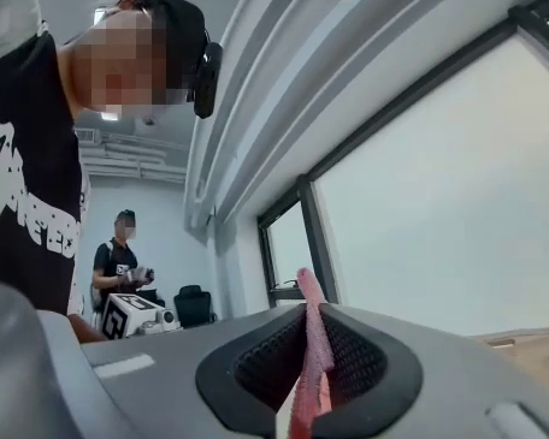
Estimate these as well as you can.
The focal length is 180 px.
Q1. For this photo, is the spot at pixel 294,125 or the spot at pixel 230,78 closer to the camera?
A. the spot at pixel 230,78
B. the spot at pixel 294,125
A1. A

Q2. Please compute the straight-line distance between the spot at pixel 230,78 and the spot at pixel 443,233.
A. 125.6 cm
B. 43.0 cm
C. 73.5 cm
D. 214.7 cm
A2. A

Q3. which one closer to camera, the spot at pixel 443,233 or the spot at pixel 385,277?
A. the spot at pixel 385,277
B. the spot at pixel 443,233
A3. B

